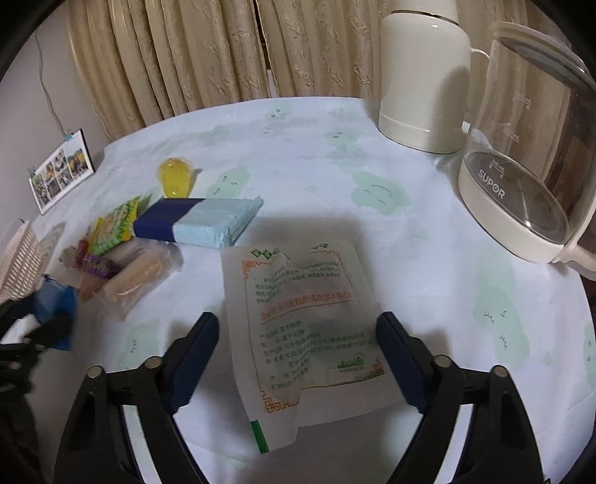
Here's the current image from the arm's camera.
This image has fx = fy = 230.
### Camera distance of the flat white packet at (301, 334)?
Roughly 10.7 cm

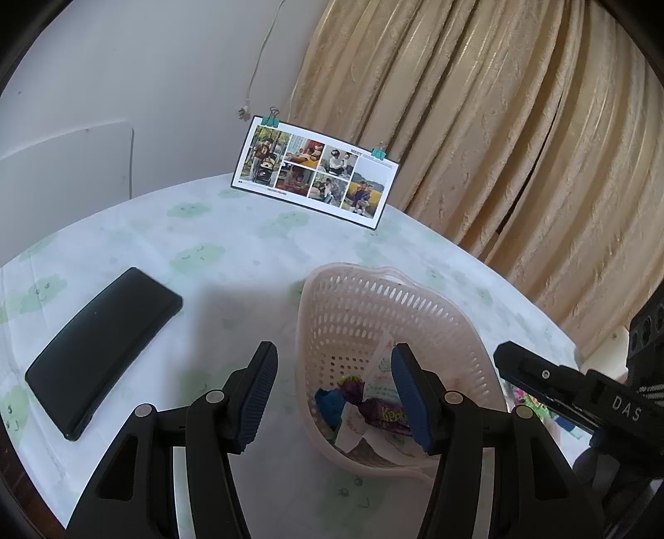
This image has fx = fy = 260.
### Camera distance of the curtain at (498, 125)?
Roughly 68.5 cm

